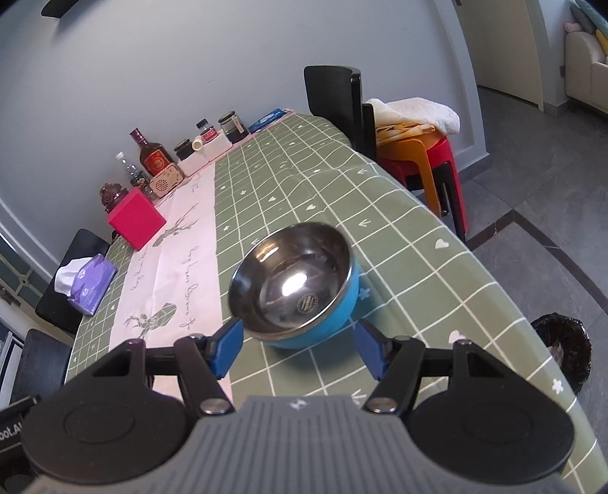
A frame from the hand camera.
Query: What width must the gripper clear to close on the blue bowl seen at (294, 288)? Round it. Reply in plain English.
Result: I'd put it at 0.12 meters.
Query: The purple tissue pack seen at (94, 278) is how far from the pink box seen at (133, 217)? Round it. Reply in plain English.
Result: Estimated: 0.19 meters.
